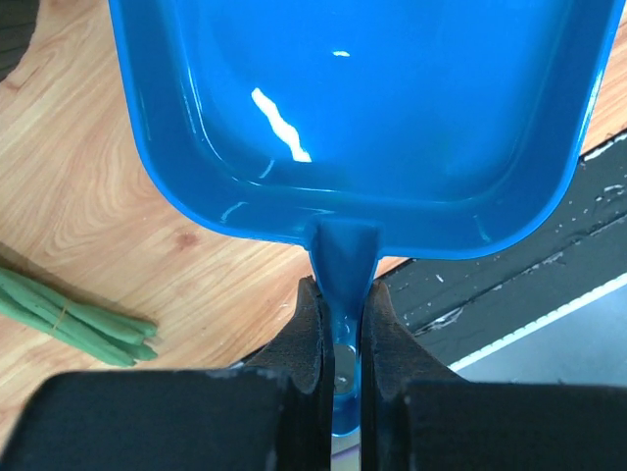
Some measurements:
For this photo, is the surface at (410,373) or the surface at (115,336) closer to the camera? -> The surface at (410,373).
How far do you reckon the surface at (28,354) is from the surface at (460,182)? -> 41.2 cm.
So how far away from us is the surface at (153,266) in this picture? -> 34.3 cm.
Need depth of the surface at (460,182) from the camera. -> 12.4 cm.
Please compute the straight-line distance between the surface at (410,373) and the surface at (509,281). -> 30.0 cm.
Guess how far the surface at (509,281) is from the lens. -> 33.5 cm.
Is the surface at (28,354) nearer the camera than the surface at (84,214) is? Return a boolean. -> False
